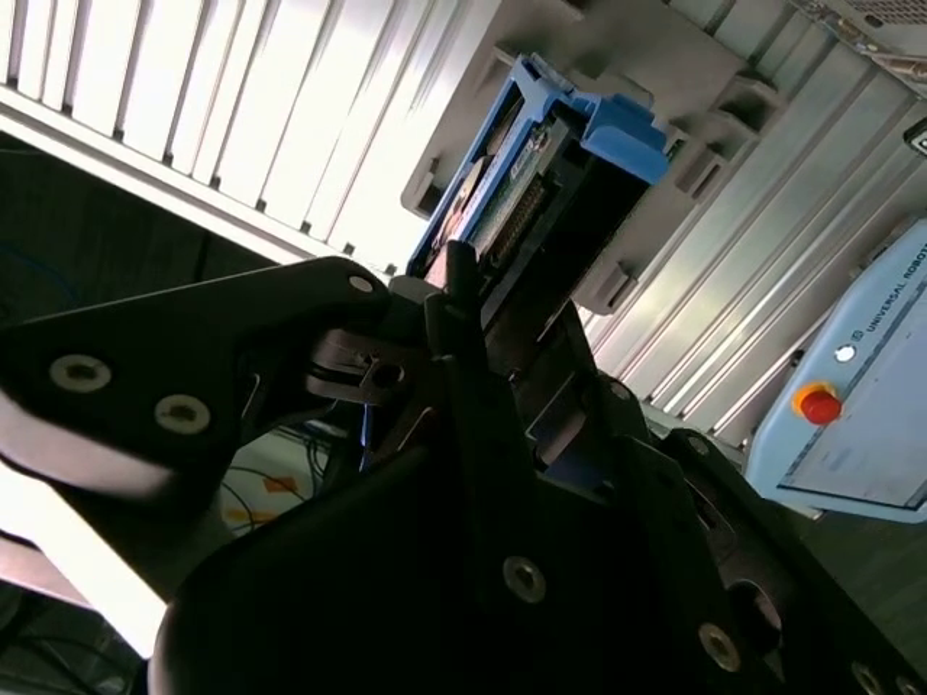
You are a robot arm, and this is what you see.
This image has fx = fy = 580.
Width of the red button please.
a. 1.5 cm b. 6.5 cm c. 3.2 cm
c.
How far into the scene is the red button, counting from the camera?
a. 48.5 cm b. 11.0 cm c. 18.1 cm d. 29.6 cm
a.
